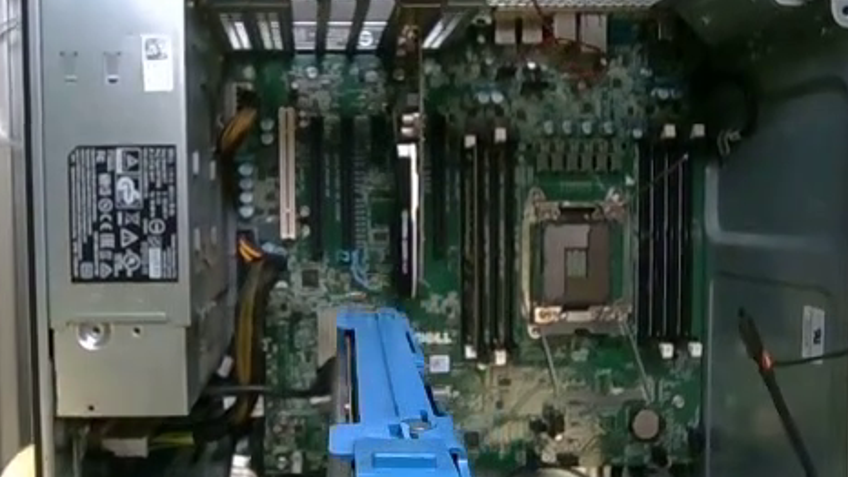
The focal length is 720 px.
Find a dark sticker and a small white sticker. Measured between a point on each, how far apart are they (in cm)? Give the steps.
Dark sticker: at (124, 186), depth ≈ 33.4 cm
Small white sticker: at (157, 48), depth ≈ 33.1 cm
Difference in the image plane ≈ 6.6 cm
Depth difference = 33.4 - 33.1 = 0.3 cm
Distance = sqrt(difference in the image plane^2 + depth difference^2) = sqrt(6.6^2 + 0.3^2) = 6.6 cm
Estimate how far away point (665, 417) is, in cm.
50.1
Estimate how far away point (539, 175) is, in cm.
49.0
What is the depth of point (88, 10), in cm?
32.8
